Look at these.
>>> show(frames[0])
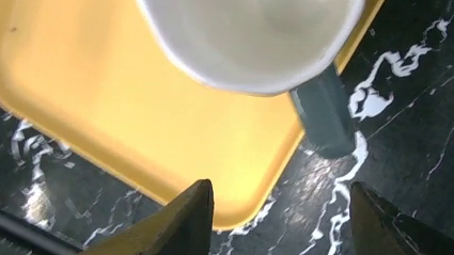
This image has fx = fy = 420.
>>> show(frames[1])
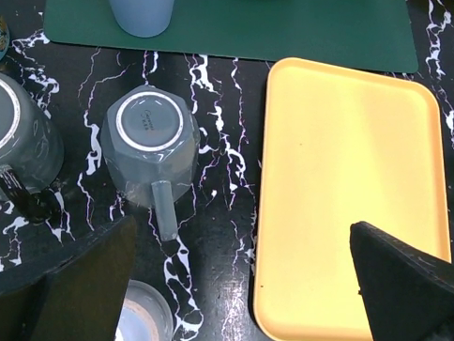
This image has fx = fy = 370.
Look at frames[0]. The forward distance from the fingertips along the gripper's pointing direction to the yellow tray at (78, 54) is 14.3 centimeters.
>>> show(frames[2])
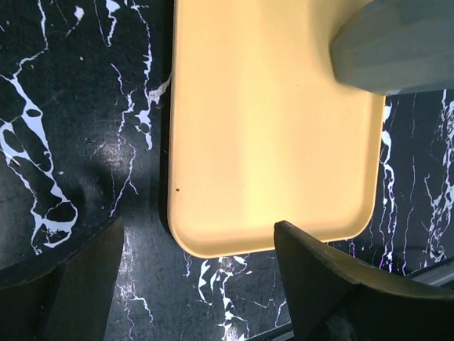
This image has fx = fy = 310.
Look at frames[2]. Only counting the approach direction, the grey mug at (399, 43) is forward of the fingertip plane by 12.9 centimeters.
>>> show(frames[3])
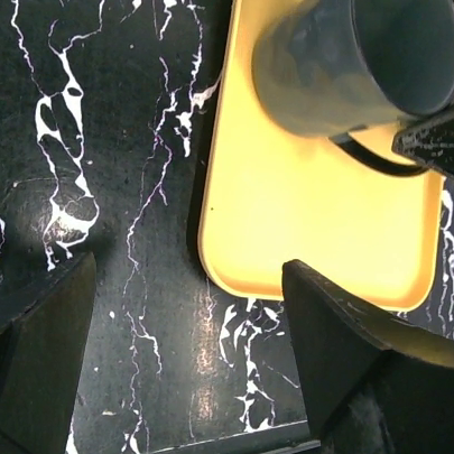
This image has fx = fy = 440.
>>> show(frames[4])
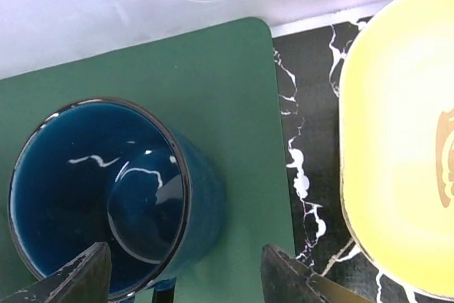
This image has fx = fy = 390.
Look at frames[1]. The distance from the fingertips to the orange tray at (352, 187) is 28.5 centimeters.
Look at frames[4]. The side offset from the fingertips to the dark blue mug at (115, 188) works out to 4.4 centimeters to the left.
